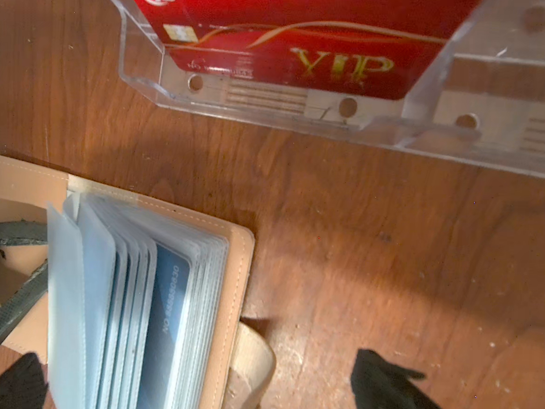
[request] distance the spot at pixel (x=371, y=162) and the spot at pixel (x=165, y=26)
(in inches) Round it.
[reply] 3 inches
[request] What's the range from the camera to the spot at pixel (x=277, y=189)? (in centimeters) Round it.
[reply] 13 centimeters
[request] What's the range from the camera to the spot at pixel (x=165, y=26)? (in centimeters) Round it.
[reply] 9 centimeters
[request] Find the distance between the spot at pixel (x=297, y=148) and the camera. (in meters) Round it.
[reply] 0.13 meters
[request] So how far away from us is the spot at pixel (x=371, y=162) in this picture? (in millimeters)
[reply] 127 millimeters
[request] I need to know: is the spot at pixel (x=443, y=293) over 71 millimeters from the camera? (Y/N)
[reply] Y
